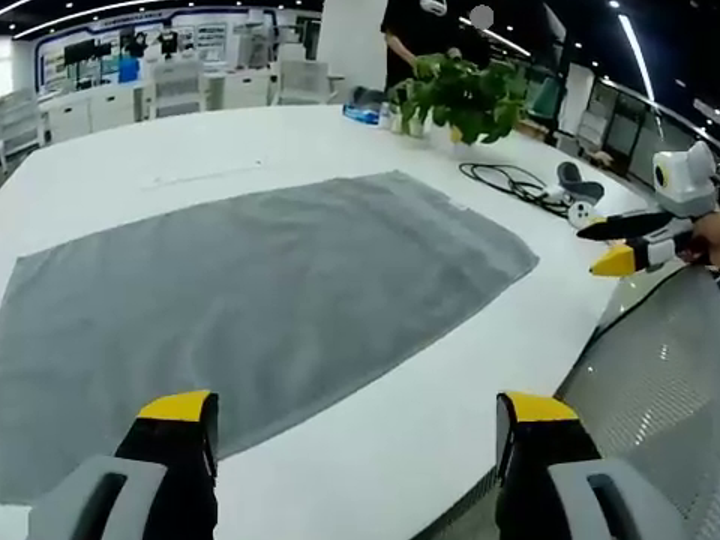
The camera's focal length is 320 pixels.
Input: Do you think the point at column 380, row 48 or the point at column 344, row 275 is closer to the camera?
Output: the point at column 344, row 275
Input: Which one is deeper in the image, the point at column 278, row 236 or the point at column 623, row 131?
Output: the point at column 623, row 131
Input: The point at column 182, row 401 vs the point at column 377, row 210: is the first one farther from the camera? Write 1 for yes and 0 for no.
Output: 0
Input: Find the distance between the point at column 269, row 84 and the camera. Report lengths in cm.
Output: 238.1 cm
Input: Please estimate how far the point at column 380, row 48 lies from the point at column 344, row 275. Report lengths in cm.
Output: 314.6 cm
